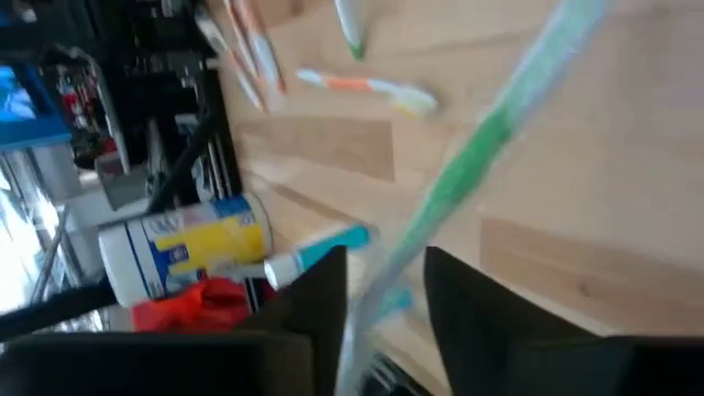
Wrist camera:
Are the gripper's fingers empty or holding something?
They are holding something.
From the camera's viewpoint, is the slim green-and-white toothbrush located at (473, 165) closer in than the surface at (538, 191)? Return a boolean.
False
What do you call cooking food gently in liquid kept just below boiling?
Simmering
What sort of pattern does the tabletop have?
It has a wood-grain pattern made of joined strips in lighter and darker tan.
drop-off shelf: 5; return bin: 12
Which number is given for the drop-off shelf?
5
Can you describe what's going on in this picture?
A gripper with dark fingers is holding a blurry green-and-white toothbrush above a light wooden surface. Several other toothbrushes are scattered on the wood, along with a white container that has a blue and yellow label. Black equipment, something bright red and part of a blue screen can be seen toward the left.
